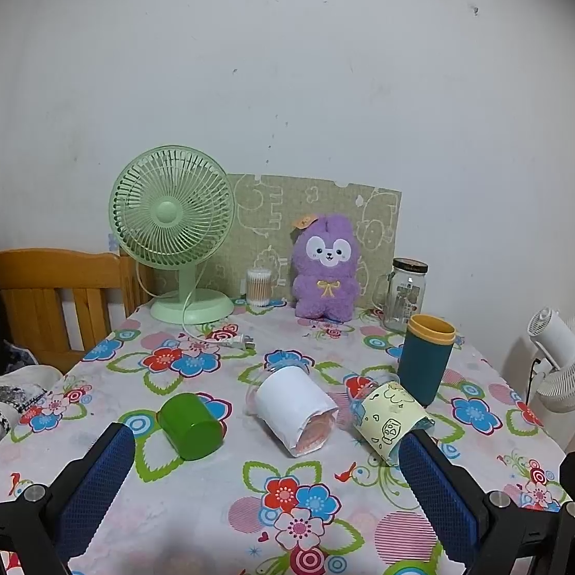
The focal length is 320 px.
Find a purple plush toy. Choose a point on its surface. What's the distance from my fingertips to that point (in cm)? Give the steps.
Where the fingertips would meet: at (264, 418), depth ~ 13.1 cm
Purple plush toy: at (326, 250), depth ~ 61.4 cm
Ahead = object depth - fingertip depth = 61.4 - 13.1 = 48.3 cm
Right of the fingertips ~ 12.3 cm
Down from the fingertips ~ -20.5 cm
Straight-line distance = sqrt(ahead**2 + right**2 + down**2) = sqrt(48.3**2 + 12.3**2 + (-20.5)**2) = 53.9 cm
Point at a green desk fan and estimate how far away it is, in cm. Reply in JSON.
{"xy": [171, 201], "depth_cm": 46.0}
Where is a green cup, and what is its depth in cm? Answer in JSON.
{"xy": [429, 336], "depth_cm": 34.5}
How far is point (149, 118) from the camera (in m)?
0.58
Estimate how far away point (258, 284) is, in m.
0.68
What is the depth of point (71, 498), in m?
0.06
